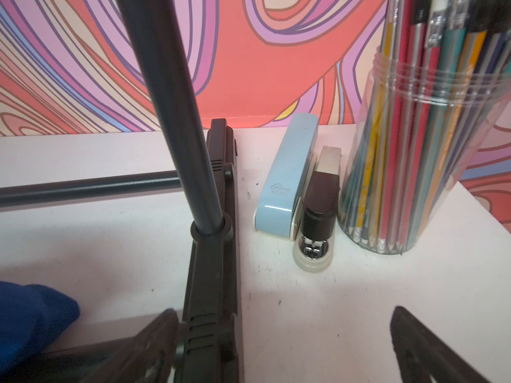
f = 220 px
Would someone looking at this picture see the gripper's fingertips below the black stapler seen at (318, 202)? yes
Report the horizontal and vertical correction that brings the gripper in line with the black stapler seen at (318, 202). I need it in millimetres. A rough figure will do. right: 25 mm, then up: 1 mm
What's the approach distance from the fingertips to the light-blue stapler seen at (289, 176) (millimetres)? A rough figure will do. around 135 mm
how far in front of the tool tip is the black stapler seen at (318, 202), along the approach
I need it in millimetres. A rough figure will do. around 98 mm
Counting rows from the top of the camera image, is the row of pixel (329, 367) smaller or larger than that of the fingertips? larger
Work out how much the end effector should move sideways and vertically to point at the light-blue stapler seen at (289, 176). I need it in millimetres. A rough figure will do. right: 1 mm, then up: 8 mm
